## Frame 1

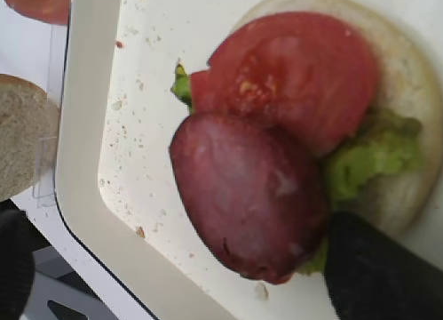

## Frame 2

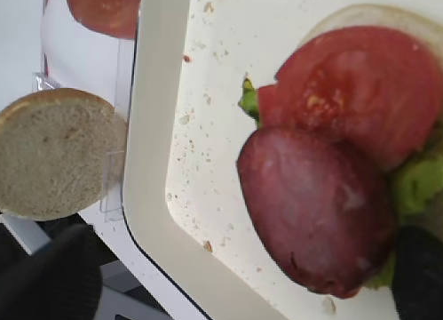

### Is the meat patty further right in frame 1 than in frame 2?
no

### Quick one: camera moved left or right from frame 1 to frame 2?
left

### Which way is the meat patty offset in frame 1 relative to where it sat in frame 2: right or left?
left

